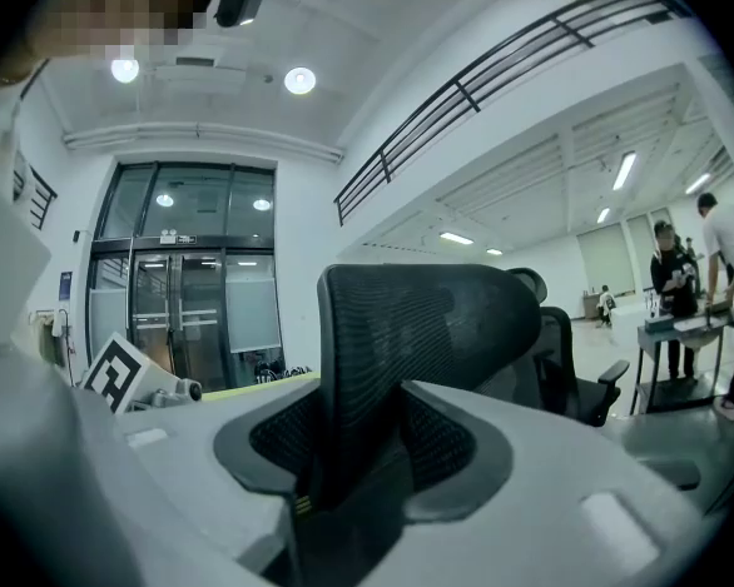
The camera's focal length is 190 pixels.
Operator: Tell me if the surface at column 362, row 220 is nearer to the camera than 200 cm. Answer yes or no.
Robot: No.
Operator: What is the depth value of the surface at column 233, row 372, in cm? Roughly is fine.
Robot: I'd estimate 276 cm.
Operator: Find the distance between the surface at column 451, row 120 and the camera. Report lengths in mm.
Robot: It's 1662 mm away.
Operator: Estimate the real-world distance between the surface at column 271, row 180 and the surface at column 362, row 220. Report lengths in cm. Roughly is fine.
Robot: It's about 244 cm.
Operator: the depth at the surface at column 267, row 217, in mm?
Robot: Depth: 3391 mm.
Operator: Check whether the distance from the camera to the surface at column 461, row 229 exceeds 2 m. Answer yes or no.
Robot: Yes.
